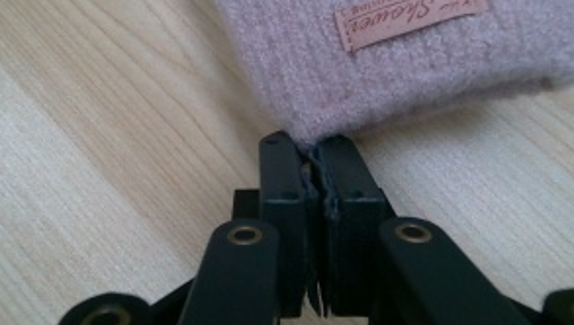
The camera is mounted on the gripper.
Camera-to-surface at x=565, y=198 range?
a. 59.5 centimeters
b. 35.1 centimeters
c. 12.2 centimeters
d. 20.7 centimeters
c. 12.2 centimeters
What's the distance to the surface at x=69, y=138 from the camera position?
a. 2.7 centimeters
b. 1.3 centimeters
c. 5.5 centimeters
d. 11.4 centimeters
d. 11.4 centimeters
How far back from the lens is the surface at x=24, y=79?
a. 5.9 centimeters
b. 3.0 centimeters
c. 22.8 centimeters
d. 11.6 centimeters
d. 11.6 centimeters
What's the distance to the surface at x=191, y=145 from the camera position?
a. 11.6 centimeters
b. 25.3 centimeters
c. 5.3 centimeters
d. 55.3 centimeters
a. 11.6 centimeters
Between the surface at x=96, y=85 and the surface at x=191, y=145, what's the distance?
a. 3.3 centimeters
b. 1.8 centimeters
a. 3.3 centimeters
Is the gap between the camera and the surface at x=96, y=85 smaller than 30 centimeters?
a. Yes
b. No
a. Yes
